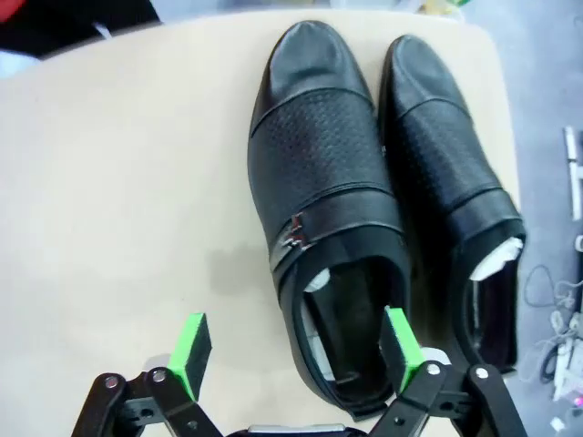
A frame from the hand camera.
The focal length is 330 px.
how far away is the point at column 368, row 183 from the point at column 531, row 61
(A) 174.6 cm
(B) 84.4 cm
A

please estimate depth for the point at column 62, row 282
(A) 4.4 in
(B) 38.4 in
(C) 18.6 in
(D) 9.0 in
D

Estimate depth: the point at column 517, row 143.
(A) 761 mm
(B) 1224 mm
B

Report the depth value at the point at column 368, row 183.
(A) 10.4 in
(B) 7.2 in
B

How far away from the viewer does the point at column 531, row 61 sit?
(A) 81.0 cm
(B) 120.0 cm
B

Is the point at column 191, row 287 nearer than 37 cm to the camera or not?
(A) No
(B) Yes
B

